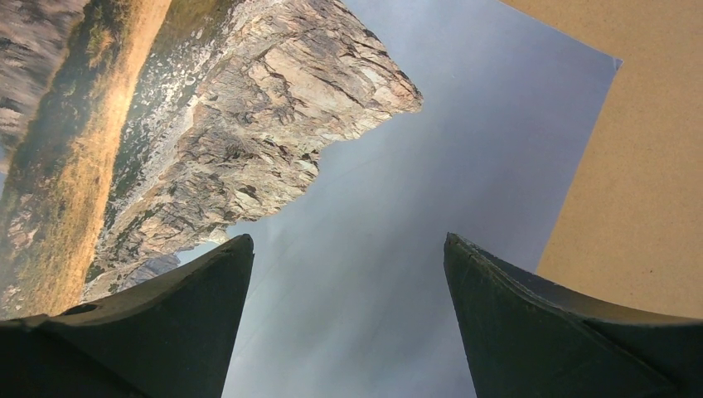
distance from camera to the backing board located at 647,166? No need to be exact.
Approximately 20 cm.
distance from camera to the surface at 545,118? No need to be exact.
Approximately 19 cm.
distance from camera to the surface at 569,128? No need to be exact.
Approximately 20 cm.
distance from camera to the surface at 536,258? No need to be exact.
Approximately 20 cm.
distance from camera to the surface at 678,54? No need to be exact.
Approximately 20 cm.
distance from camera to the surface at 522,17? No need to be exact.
Approximately 19 cm.
